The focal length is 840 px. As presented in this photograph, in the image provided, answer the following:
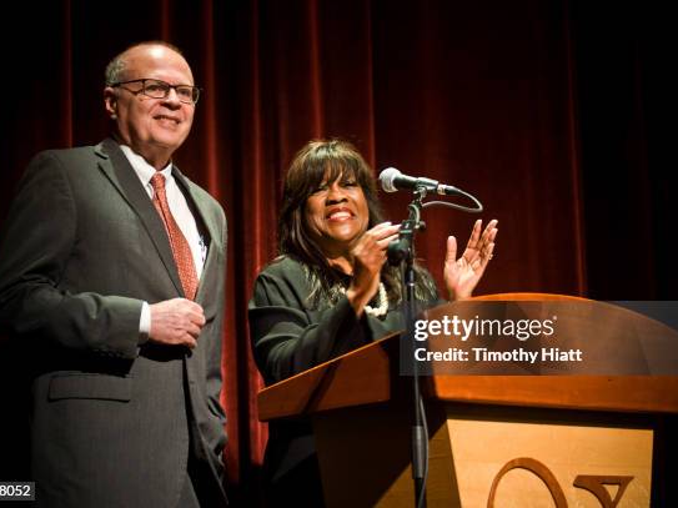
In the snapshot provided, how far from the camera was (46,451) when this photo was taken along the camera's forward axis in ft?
5.89

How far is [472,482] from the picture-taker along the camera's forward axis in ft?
4.49

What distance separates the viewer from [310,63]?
9.90ft

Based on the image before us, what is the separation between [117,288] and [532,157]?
1911 mm

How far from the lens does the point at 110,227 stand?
193 cm

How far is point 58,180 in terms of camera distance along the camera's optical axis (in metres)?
1.93

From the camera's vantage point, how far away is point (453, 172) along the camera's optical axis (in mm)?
3208

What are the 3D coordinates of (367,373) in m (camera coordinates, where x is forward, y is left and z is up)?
(1.48, -0.05, -0.21)

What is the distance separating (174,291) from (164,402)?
26 centimetres

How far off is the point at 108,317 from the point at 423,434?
31.1 inches

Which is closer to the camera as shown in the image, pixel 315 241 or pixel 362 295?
pixel 362 295

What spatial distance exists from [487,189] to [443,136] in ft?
0.87

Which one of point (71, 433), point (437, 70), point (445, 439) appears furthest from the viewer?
point (437, 70)

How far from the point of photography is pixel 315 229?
238cm

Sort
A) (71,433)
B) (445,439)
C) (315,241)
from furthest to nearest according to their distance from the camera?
(315,241)
(71,433)
(445,439)

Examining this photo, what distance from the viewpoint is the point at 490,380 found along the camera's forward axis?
137cm

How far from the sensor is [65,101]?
2741 mm

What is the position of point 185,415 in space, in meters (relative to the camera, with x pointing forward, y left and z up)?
(1.95, 0.36, -0.38)

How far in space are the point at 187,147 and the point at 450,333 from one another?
1.70m

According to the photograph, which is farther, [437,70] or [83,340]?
[437,70]

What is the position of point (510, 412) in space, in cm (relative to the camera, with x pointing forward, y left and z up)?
(143, -29, -27)

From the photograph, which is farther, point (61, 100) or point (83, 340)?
point (61, 100)

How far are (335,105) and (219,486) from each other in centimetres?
159
